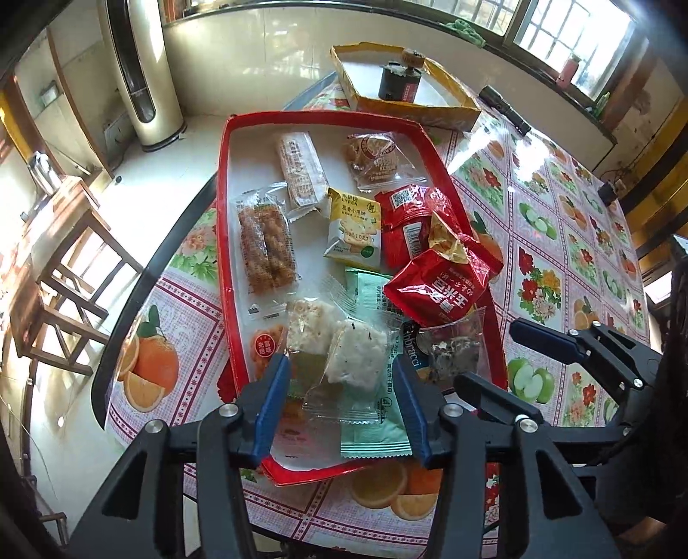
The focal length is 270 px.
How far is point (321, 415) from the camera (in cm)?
14.6
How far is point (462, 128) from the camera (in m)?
0.30
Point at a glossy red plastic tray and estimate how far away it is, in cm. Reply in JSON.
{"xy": [224, 241], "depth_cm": 17.0}
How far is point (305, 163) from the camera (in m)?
0.20
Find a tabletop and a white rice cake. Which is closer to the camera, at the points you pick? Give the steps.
Tabletop: pixel (554, 241), depth ≈ 30.4 cm
White rice cake: pixel (354, 358), depth ≈ 14.1 cm
Compare the depths: 14.1 < 30.4
Closer: white rice cake
